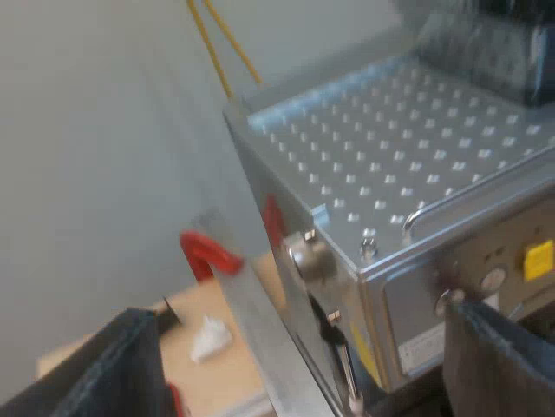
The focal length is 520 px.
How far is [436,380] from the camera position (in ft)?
1.684

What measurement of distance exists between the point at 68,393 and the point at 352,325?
0.845 feet

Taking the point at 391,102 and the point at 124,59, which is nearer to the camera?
the point at 391,102

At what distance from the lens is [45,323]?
0.990m

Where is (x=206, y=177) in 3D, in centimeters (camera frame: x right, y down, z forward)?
(-15.0, -8.5, 101.8)

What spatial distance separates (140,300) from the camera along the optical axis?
1023mm

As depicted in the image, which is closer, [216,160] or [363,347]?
[363,347]

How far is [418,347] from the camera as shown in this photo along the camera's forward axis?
1.023 feet

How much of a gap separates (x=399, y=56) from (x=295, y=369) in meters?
0.338

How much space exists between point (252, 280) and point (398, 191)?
421 mm

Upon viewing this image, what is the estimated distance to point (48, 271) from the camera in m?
0.960

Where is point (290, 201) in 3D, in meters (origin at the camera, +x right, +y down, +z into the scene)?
(0.004, -0.013, 0.340)

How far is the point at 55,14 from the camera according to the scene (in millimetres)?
780

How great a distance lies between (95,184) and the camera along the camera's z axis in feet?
3.065

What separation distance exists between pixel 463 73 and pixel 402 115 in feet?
0.198

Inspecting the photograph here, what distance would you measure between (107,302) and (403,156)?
819mm

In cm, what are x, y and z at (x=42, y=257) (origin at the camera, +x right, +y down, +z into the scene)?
(-43.1, 6.4, 94.8)

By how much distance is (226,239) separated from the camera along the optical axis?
78.0cm

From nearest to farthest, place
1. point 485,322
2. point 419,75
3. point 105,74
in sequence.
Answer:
point 485,322
point 419,75
point 105,74

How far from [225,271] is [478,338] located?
64.3 cm

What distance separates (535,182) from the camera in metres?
0.283

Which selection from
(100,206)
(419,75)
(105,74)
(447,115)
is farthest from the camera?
(100,206)

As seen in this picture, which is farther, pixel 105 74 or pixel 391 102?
pixel 105 74
